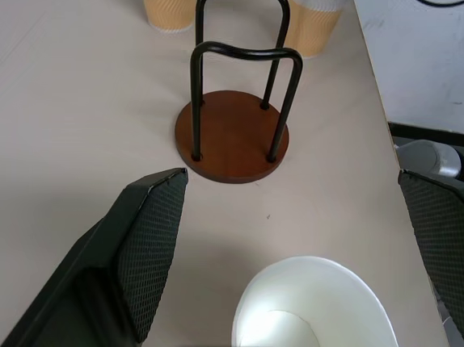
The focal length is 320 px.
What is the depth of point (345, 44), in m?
0.41
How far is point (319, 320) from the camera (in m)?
0.20
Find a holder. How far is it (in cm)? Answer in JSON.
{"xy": [238, 124], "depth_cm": 30.0}
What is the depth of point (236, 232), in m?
0.25
